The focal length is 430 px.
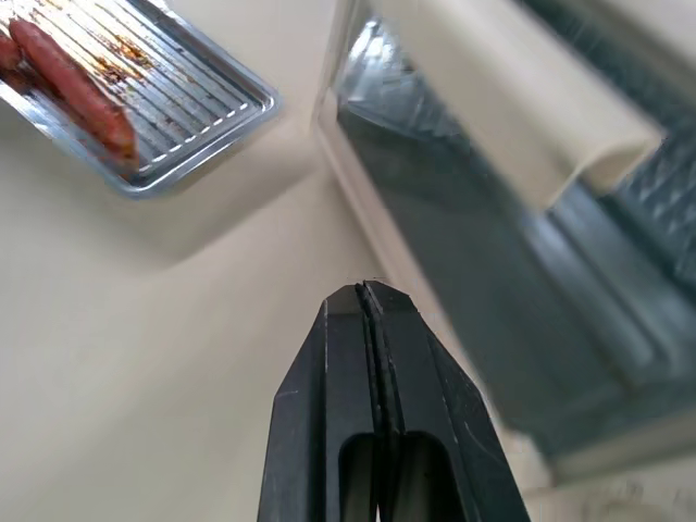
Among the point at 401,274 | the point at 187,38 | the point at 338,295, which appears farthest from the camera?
the point at 187,38

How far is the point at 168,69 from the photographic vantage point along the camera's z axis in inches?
12.33

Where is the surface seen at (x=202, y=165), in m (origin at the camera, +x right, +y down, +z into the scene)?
(-0.095, -0.064, 0.290)

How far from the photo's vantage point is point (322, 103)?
275mm

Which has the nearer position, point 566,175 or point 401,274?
point 566,175

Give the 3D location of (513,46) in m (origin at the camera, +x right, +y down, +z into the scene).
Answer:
(0.049, -0.062, 0.122)

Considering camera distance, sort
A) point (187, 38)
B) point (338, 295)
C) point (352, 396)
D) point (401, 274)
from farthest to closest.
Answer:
point (187, 38), point (401, 274), point (338, 295), point (352, 396)

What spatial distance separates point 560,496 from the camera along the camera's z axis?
172mm

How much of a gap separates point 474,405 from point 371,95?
0.247 meters

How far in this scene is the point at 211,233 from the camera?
26.6cm

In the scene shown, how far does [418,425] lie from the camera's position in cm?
5.9

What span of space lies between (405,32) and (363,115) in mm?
130

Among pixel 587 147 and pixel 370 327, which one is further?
pixel 587 147

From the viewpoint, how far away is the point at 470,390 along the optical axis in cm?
6.6

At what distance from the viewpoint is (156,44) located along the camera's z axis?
1.064 feet

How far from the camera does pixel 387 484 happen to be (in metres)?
0.063

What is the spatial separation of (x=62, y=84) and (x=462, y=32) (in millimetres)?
249

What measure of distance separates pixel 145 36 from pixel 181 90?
0.219ft

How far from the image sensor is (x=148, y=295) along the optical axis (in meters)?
0.233

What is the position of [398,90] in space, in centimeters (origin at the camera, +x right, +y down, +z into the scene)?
(3.6, -10.8, 27.3)

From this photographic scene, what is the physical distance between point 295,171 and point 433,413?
26.8 cm

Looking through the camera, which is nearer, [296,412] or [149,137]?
[296,412]

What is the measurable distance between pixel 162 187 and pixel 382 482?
0.249m
